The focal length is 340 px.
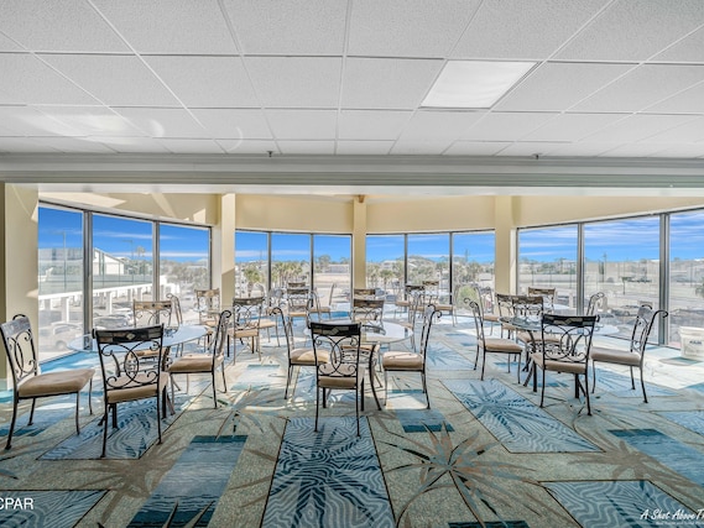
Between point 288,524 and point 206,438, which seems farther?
point 206,438

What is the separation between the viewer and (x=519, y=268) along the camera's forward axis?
8.72 m

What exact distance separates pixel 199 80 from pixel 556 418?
14.9 feet

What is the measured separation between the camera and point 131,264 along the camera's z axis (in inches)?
254

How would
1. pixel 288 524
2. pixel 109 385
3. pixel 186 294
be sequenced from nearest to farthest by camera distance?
pixel 288 524
pixel 109 385
pixel 186 294

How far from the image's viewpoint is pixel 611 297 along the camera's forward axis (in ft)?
23.4

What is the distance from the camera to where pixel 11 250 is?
4.14 meters

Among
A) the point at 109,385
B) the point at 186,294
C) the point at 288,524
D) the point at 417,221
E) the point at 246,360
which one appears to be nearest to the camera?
the point at 288,524

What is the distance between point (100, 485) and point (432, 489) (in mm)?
2389

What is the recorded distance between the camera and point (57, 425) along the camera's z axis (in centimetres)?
321

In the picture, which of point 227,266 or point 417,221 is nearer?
point 227,266

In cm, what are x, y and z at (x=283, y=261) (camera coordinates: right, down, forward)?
(-196, -7, 956)

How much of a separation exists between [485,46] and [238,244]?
764 cm

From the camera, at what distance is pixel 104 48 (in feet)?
7.03

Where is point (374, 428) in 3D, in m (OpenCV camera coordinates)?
(0.21, 1.58, 3.26)

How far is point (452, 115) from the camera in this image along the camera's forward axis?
3.28 metres

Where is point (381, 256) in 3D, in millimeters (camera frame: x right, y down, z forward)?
(879, -227, 10336)

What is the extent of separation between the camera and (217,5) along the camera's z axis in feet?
5.99

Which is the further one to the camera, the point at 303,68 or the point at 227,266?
the point at 227,266

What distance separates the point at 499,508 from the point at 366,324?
229cm

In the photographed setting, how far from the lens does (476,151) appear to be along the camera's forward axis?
14.3 ft

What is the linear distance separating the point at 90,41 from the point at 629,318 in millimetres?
8974

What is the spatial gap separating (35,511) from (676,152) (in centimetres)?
725
